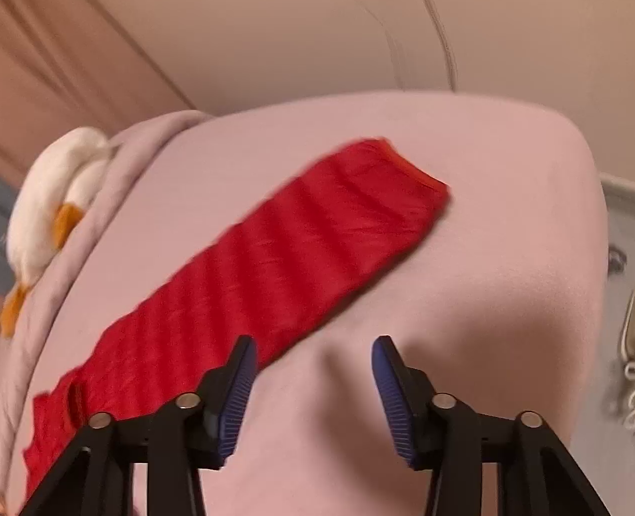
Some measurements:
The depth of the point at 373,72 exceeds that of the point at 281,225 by 45.7 centimetres.
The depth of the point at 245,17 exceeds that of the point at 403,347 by 52.2 centimetres.
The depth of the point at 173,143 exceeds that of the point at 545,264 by 47.8 centimetres.
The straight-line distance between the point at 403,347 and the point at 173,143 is 66.8 centimetres.
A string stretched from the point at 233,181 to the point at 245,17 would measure 70.3 centimetres.
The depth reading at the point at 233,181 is 34.4 centimetres.
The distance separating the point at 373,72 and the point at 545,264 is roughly 72.5 centimetres.
